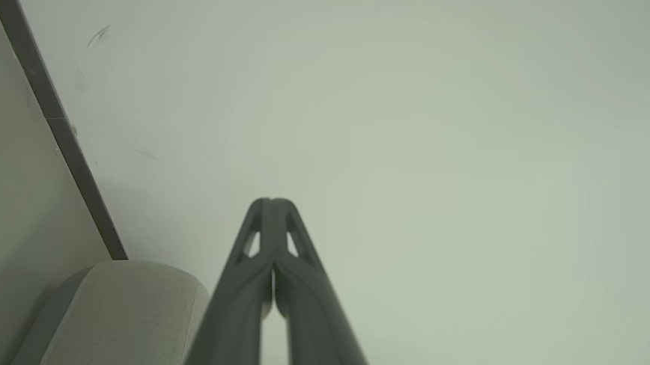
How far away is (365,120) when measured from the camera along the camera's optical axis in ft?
2.758

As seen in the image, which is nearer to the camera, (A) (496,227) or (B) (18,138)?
(B) (18,138)

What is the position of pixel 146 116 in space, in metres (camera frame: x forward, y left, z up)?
(0.780, 0.400, 0.150)

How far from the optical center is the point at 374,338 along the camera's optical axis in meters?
1.249

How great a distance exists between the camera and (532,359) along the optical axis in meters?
1.355

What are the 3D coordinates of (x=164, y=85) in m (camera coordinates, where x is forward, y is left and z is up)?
(0.750, 0.344, 0.209)

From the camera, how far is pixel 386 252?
3.440ft

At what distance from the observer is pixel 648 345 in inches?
53.37

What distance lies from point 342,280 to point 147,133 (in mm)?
679

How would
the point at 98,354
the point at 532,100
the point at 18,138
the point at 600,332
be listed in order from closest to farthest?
the point at 98,354
the point at 18,138
the point at 532,100
the point at 600,332

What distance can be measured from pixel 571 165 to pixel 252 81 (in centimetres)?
78.4

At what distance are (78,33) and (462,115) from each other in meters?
0.828

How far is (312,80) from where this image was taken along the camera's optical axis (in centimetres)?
78.1

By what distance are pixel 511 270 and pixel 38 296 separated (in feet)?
4.001

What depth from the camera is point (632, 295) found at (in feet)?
3.979

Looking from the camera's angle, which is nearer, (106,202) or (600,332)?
(106,202)

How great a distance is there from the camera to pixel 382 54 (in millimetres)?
767

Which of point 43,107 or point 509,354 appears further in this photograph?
point 509,354

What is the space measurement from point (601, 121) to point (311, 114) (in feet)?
2.157

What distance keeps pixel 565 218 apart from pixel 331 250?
2.036 feet

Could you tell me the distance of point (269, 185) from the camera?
90.7cm

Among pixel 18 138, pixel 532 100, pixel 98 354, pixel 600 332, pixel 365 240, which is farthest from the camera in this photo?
pixel 600 332

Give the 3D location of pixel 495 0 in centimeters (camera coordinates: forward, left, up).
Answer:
(73.0, -32.1, 34.7)
